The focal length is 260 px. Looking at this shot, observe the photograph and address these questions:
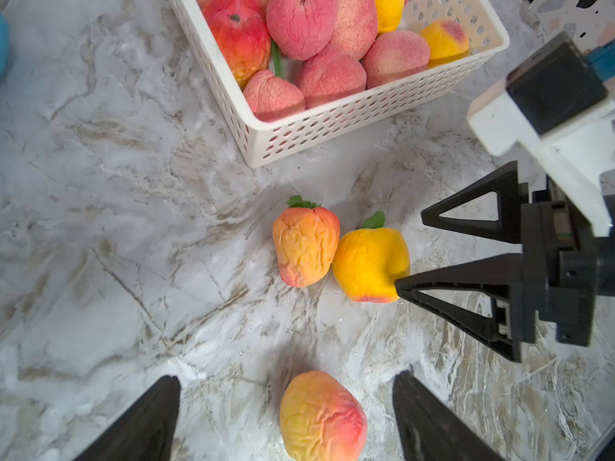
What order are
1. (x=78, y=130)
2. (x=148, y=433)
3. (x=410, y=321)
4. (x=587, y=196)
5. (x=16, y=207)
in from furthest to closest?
(x=410, y=321)
(x=78, y=130)
(x=16, y=207)
(x=587, y=196)
(x=148, y=433)

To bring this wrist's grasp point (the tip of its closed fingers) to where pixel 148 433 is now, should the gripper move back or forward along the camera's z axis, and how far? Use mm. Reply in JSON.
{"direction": "back", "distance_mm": 24}

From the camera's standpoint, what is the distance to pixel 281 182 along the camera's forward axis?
28.1cm

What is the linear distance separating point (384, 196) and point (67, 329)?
0.331 m

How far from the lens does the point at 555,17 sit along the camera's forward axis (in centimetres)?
54.7

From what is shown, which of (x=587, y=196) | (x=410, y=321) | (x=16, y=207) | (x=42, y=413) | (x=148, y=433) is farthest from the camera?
(x=410, y=321)

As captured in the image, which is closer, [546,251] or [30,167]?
[546,251]

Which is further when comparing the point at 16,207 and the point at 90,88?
the point at 90,88

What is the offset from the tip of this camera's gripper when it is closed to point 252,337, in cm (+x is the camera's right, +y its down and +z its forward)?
(-4.4, 4.0, 14.2)

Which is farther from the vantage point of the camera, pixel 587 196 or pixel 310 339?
pixel 310 339

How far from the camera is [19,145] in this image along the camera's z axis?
20.7 cm

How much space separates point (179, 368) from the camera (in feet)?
0.686

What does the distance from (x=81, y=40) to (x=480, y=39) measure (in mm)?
442

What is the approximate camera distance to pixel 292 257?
214mm

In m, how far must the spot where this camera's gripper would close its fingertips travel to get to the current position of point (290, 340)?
0.159

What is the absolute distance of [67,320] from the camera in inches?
7.51

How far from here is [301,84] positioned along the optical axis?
0.263 m

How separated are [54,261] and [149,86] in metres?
0.178

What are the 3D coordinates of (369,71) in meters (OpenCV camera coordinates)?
(0.067, -0.164, 0.300)

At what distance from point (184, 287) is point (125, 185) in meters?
0.104

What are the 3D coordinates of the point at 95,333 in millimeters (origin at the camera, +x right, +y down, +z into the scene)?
(-173, 78, 195)

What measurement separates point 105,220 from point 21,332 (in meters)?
0.098

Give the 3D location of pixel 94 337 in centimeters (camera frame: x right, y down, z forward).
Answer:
(-17.3, 8.2, 19.4)

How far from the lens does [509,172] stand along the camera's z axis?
21.8 cm

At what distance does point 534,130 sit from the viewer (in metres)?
0.141

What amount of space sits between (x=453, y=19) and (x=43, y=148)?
1.560ft

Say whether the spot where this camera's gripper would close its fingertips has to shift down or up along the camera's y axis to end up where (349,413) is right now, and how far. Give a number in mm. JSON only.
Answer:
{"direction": "down", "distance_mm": 68}
